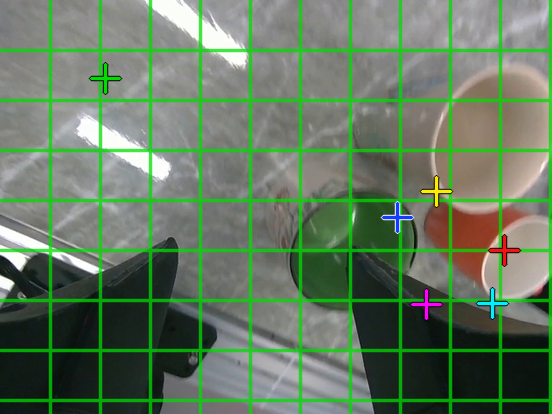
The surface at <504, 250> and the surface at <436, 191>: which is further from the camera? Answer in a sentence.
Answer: The surface at <504, 250> is the more distant one.
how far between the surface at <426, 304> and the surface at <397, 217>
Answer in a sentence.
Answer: I get 19.2 centimeters.
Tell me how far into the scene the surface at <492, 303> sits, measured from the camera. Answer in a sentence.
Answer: I'd say 45.2 centimeters.
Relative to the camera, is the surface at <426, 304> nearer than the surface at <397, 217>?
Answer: yes
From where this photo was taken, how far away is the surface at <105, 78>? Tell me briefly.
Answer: Close to 27.9 centimeters.
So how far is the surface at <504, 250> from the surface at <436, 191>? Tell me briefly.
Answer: approx 19.2 centimeters
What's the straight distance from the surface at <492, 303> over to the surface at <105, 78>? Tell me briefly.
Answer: About 52.5 centimeters, straight-line.
